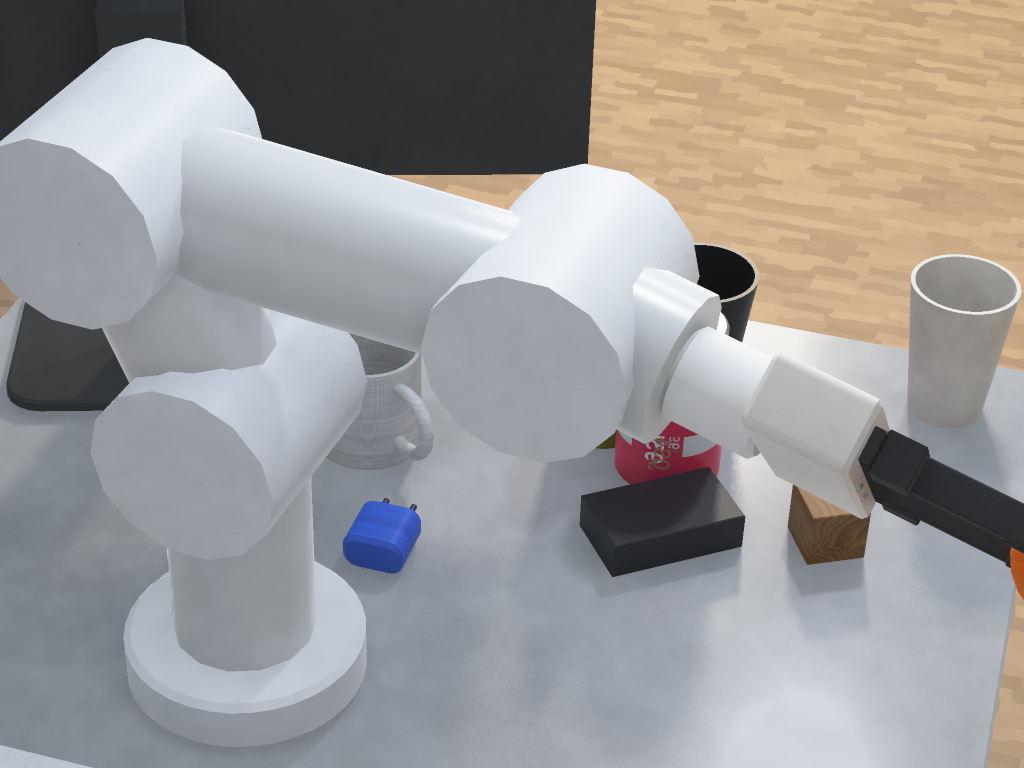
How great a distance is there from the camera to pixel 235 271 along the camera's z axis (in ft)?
3.623

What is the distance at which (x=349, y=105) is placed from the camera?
147.5cm

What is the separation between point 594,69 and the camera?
10.745 feet

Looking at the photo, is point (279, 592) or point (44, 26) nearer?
point (279, 592)

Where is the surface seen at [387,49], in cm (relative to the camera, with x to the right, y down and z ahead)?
(-8.3, -22.4, 145.2)

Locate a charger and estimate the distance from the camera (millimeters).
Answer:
(382, 536), 1374 millimeters

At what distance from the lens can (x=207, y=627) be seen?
1244mm

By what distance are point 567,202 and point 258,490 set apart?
222 millimetres

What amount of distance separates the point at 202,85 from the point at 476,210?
160 mm

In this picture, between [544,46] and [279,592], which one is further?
[544,46]

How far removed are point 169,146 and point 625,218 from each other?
23.4 centimetres

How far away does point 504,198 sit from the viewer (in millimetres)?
2964

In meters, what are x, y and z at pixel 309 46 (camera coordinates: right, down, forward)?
(-0.135, -0.225, 1.448)

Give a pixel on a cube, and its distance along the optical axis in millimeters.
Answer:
(825, 529), 1386 millimeters

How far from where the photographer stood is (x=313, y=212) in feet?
3.582

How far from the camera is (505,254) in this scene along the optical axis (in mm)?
1075

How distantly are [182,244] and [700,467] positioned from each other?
46.5 centimetres

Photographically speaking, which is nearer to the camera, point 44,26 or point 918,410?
point 44,26

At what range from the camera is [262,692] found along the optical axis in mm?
1245
